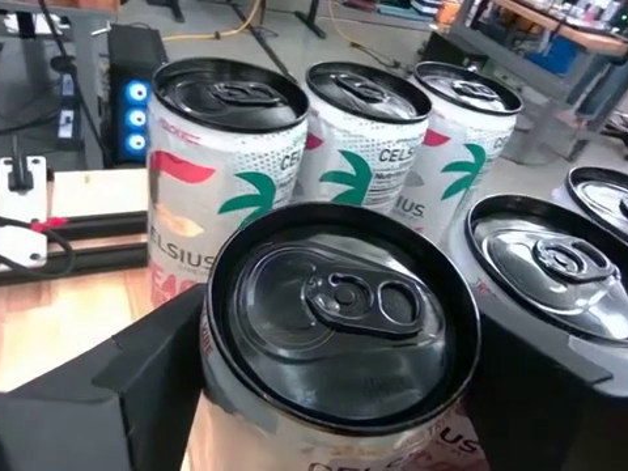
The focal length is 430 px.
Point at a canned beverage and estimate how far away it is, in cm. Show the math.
Position in the image: (228, 109)
Opposite edges: (149, 182), (293, 182)
Size in pixels = 293 − 149 = 144 px
Real size ≈ 5.1 cm
Depth = focal length × real size / size in pixels = 430 × 5.1 / 144 = 15.2 cm
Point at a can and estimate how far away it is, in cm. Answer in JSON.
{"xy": [342, 322], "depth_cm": 8.0}
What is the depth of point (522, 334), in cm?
7.6
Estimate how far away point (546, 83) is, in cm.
278.5
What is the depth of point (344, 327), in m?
0.08
